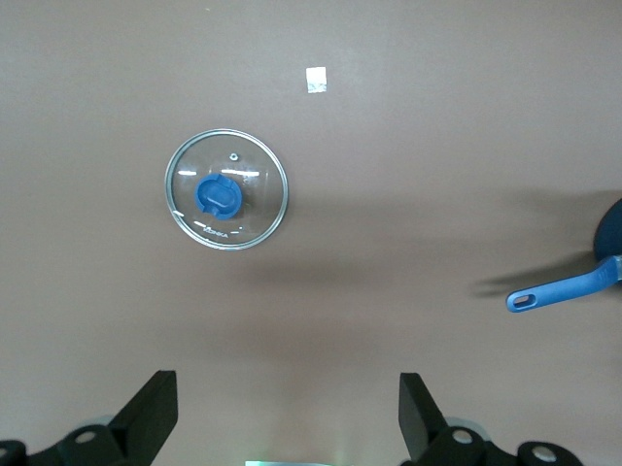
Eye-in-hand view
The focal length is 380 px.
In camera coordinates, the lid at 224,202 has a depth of 48 cm.
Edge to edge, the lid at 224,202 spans 17 cm.
